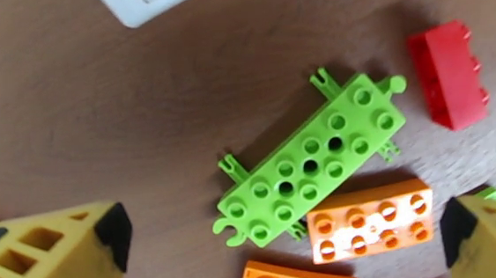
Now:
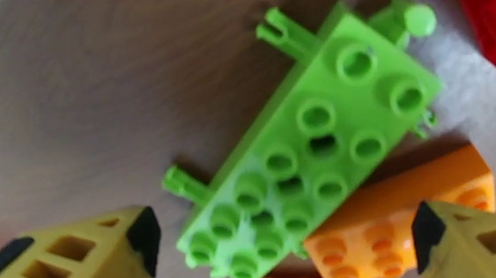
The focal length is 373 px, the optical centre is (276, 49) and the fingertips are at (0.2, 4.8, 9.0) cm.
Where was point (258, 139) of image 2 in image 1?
[300, 134]
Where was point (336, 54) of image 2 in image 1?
[353, 91]
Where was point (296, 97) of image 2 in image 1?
[329, 111]
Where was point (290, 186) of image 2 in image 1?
[311, 167]
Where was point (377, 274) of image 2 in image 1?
[349, 253]
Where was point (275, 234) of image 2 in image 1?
[291, 202]
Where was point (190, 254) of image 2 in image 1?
[227, 212]
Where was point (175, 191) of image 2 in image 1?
[227, 168]
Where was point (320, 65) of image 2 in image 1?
[344, 96]
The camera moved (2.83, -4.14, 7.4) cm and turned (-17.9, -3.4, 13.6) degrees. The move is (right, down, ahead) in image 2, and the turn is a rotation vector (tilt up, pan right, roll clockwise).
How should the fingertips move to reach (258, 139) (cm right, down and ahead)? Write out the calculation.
In image 1: (300, 134)
Lens distortion: small
With the camera's turn undone = (300, 134) rotated by (17.9, 3.4, -13.6) degrees = (327, 7)
Parallax in y = 7 - 139 = -132 px
Pixels from centre = 7 - 49 = -42 px
Depth = (focal length * move down - pixels from centre * move ahead) / parallax = (373 * (-4.14) - (-42) * 7.4) / (-132) = (-1544.22 - (-310.8)) / (-132) = -1233.42 / (-132) = 9.3 cm
Right of the camera = (x - centre x) * depth / focal length = (258 - 276) * 9.3 / 373 = -0.4 cm
Down from the camera = (y - centre y) * depth / focal length = (139 - 49) * 9.3 / 373 = 2.2 cm
From the fingertips = (right, down, depth) - fingertips = (-0.4, 2.2, 9.3) - (0.2, 4.8, 9.0) = (-0.6, -2.6, 0.3) cm
Would closing now pinch that exact spot? no
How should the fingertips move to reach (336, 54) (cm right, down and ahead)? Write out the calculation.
In image 1: (353, 91)
Lens distortion: small
With the camera's turn undone = (353, 91) rotated by (17.9, 3.4, -13.6) degrees = (372, -49)
Parallax in y = -49 - 54 = -103 px
Pixels from centre = -49 - 49 = -98 px
Depth = (focal length * move down - pixels from centre * move ahead) / parallax = (373 * (-4.14) - (-98) * 7.4) / (-103) = (-1544.22 - (-725.2)) / (-103) = -819.02 / (-103) = 8.0 cm
Right of the camera = (x - centre x) * depth / focal length = (336 - 276) * 8.0 / 373 = 1.3 cm
Down from the camera = (y - centre y) * depth / focal length = (54 - 49) * 8.0 / 373 = 0.1 cm
From the fingertips = (right, down, depth) - fingertips = (1.3, 0.1, 8.0) - (0.2, 4.8, 9.0) = (1.1, -4.7, -1.0) cm
Would closing now pinch that exact spot? no
